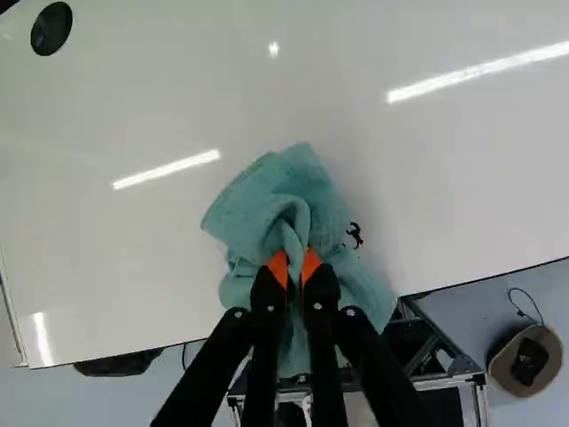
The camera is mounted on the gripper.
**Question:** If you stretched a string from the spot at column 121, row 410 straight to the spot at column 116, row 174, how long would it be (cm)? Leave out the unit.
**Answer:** 171.9

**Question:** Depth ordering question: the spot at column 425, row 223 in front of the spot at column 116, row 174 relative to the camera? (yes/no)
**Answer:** Yes

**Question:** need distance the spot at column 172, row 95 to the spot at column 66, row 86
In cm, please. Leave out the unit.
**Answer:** 18.3

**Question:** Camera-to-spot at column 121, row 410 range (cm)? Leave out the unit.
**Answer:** 122.5

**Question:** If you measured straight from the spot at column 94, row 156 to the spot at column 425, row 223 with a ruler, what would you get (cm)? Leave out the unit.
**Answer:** 42.6

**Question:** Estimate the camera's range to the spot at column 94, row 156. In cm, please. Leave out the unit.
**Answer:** 28.8

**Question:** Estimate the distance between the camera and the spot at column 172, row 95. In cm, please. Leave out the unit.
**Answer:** 26.7

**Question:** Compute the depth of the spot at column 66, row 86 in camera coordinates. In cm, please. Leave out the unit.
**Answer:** 29.6

